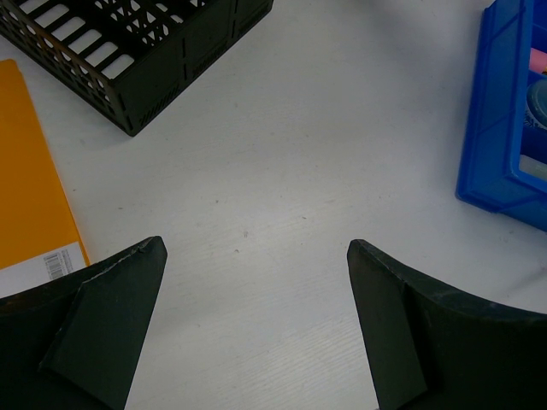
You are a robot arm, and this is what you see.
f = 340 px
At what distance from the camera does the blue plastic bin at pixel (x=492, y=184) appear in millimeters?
362mm
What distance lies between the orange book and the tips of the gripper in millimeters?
245mm
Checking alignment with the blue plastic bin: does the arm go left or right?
right
